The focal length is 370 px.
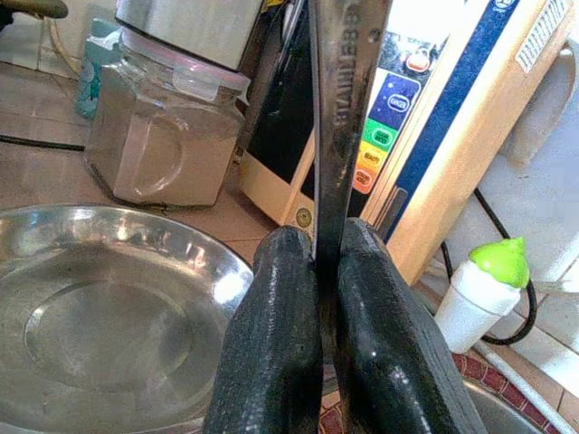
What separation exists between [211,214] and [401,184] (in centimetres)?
19.4

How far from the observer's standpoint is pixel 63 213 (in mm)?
230

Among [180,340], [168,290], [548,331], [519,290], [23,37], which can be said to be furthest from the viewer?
[23,37]

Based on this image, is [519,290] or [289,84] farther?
[289,84]

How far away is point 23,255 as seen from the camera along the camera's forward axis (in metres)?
0.215

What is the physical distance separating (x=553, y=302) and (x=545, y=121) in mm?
179

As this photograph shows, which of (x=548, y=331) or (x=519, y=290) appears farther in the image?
(x=548, y=331)

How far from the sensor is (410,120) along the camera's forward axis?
0.288m

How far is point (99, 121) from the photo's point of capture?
345 mm

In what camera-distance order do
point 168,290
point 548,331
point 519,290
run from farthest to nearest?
point 548,331 > point 519,290 > point 168,290

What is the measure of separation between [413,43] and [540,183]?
20.6 centimetres

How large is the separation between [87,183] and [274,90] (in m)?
0.210

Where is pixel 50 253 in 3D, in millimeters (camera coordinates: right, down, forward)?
(-150, 26, 225)

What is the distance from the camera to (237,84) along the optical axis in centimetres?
33.4

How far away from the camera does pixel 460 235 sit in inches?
16.11

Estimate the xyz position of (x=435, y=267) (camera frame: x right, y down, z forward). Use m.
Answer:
(0.171, 0.064, 0.422)

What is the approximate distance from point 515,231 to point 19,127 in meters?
0.555

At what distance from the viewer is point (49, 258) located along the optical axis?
0.736 ft

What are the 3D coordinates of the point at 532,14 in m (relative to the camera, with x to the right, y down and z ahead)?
(0.160, -0.130, 0.238)

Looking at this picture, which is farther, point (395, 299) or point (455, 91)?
point (455, 91)

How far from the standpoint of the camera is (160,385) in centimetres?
18.6

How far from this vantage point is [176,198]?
0.344 metres

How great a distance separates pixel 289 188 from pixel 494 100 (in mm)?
192
